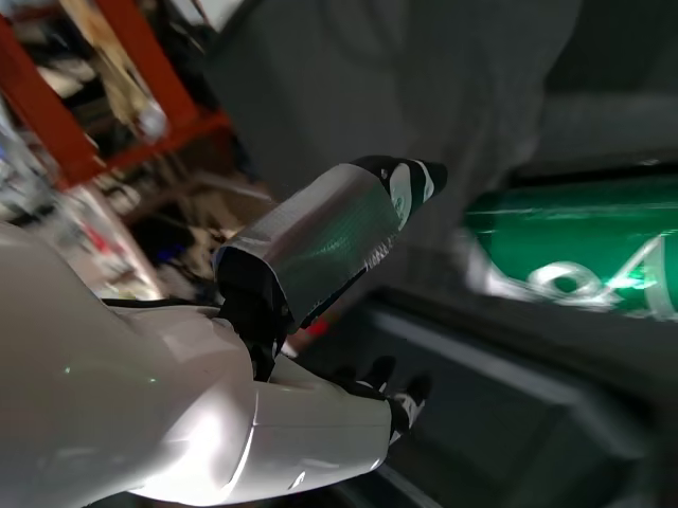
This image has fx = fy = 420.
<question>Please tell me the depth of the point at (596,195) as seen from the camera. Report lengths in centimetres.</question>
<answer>16.4 centimetres</answer>
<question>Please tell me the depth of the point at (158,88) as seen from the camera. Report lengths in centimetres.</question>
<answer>101.4 centimetres</answer>
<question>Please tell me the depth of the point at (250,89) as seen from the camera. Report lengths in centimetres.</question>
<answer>32.3 centimetres</answer>
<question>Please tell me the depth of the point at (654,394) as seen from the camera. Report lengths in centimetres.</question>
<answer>22.1 centimetres</answer>
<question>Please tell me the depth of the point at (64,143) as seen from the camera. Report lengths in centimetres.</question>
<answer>91.5 centimetres</answer>
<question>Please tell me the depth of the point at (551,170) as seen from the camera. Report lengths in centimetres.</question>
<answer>18.9 centimetres</answer>
